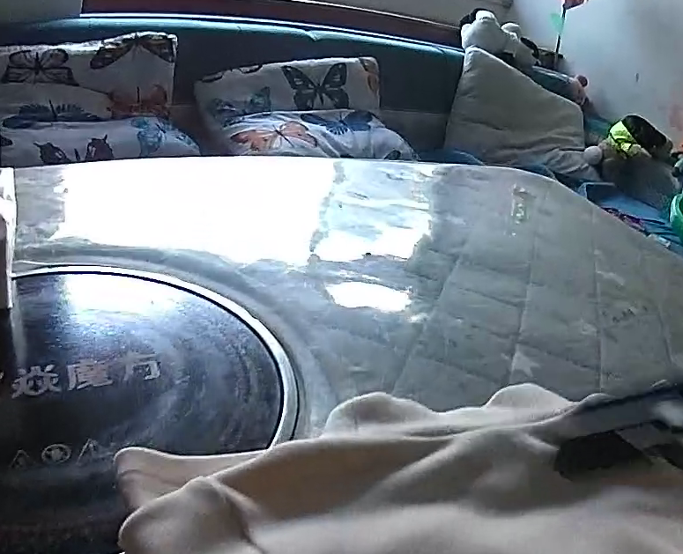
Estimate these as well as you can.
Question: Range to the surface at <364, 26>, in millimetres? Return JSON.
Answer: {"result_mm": 2414}

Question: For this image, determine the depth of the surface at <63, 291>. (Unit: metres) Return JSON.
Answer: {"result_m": 0.352}

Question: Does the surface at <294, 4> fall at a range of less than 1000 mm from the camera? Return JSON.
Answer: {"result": false}

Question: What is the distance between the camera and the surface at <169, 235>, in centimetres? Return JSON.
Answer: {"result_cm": 44.1}

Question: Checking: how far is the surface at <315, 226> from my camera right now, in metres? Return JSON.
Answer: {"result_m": 0.494}

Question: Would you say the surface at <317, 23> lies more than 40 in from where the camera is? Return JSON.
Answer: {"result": true}

